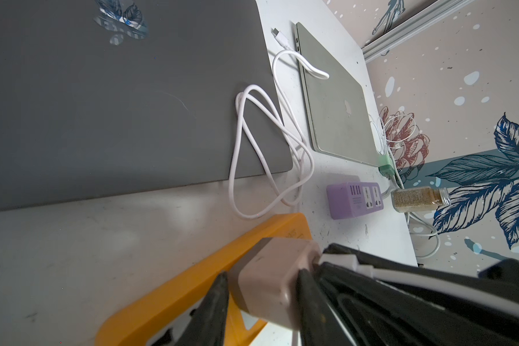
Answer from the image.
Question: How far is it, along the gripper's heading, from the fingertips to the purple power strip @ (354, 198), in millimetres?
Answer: Roughly 168 mm

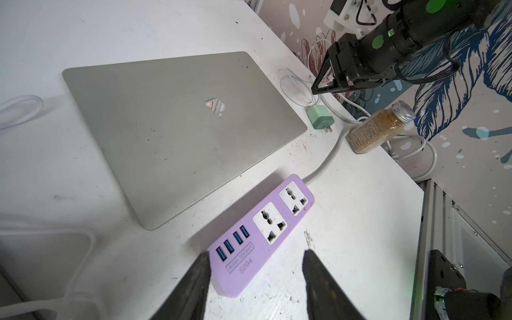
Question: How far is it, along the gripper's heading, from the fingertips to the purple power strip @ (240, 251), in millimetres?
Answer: Roughly 58 mm

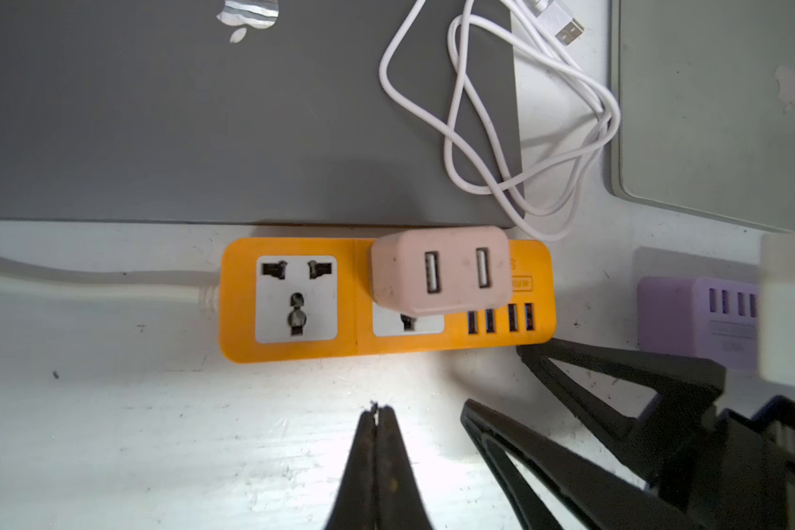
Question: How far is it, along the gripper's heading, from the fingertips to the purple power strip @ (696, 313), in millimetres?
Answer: Roughly 78 mm

